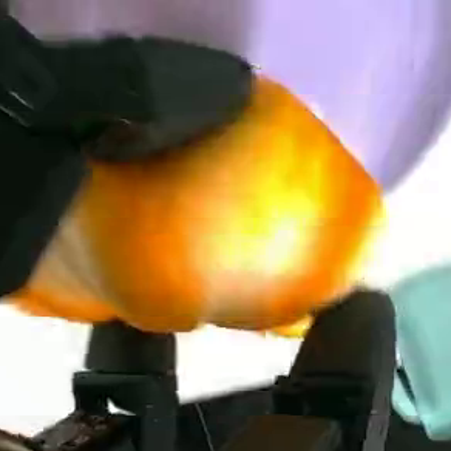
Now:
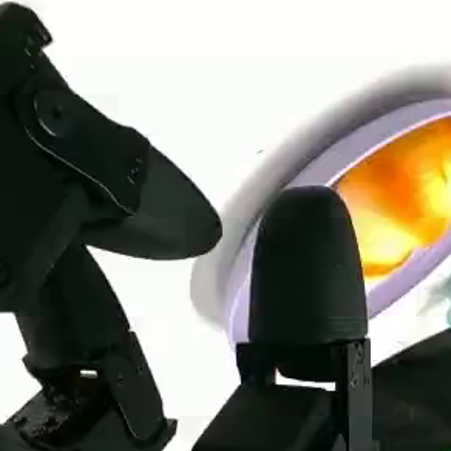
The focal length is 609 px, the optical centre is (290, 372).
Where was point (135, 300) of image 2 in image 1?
out of view
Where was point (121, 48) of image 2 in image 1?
out of view
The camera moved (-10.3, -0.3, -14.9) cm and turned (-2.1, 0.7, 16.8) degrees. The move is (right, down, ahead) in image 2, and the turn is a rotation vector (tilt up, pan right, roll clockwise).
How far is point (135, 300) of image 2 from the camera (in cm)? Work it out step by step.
In image 1: out of view, so can't triangulate
Depth by eye ≈ 27.9 cm
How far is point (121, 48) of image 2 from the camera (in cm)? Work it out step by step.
In image 1: out of view, so can't triangulate
Depth by eye ≈ 17.4 cm
